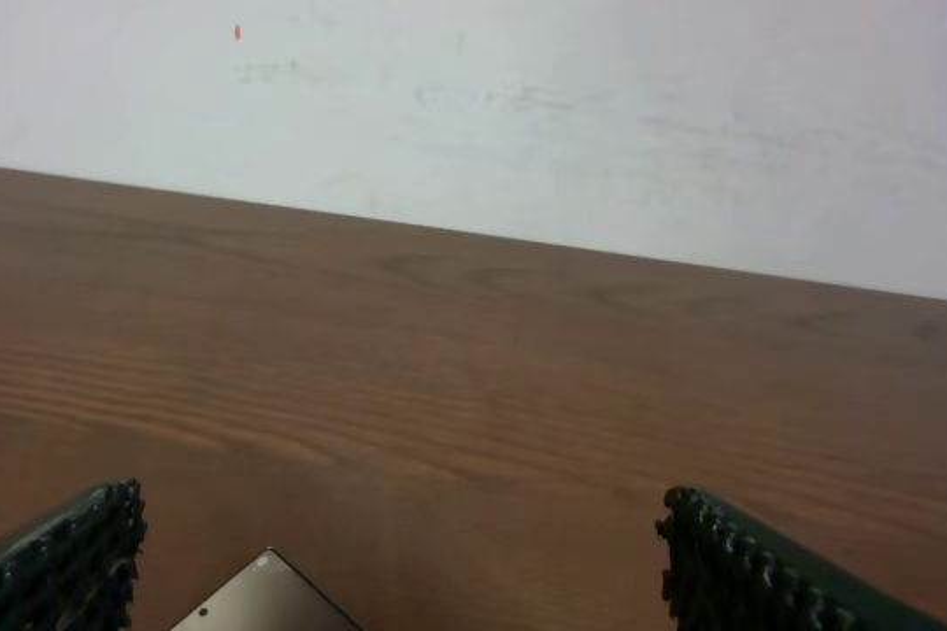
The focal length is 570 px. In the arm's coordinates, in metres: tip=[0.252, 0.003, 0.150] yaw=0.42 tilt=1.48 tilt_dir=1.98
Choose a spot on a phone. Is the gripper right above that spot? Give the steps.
Phone: pixel (269, 602)
Where the gripper would land: below the picture
Offset right in the picture ≈ -0.042 m
Offset up in the picture ≈ 0.082 m
Picture right, in the arm's axes = (cos(yaw), sin(yaw)) = (cos(0.42), sin(0.42)) = (0.913, 0.408)
Picture up, in the arm's axes = (-sin(yaw), cos(yaw)) = (-0.408, 0.913)
Move = offset right × picture right + offset up × picture up = -0.042 × (0.913, 0.408) + 0.082 × (-0.408, 0.913) = (-0.072, 0.058) m
New position = tip + move = (0.252, 0.003) + (-0.072, 0.058) = (0.180, 0.061) m
Length of the move = √((-0.072)² + 0.058²) = 0.092 m
Lined up (within 0.02 m)? 0.092 ≥ 0.02, so no
